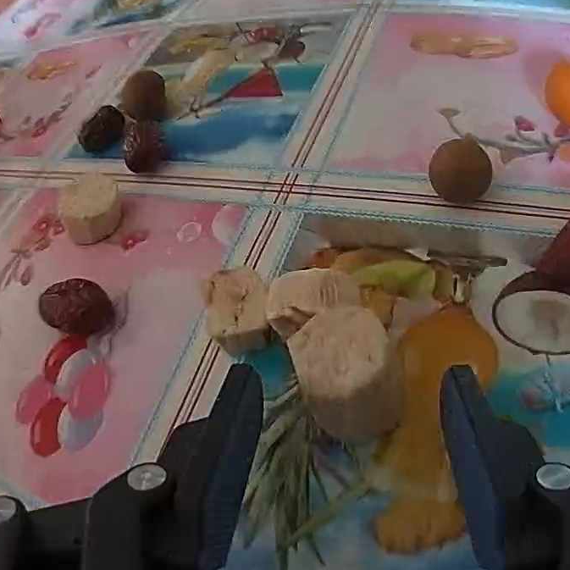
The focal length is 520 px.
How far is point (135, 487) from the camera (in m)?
0.071
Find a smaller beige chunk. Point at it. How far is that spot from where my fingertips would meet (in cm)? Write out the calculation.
Where the fingertips would meet: pixel (355, 386), depth ≈ 12.9 cm
Smaller beige chunk: pixel (345, 359), depth ≈ 11.7 cm
Forward = object depth − fingertip depth = 11.7 − 12.9 = -1.2 cm
Right of the fingertips ≈ -0.2 cm
Down from the fingertips ≈ -1.0 cm
Total distance = √(forward² + right² + down²) = √((-1.2)² + (-0.2)² + (-1.0)²) = 1.6 cm
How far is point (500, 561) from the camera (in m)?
0.063
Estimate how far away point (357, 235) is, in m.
0.174
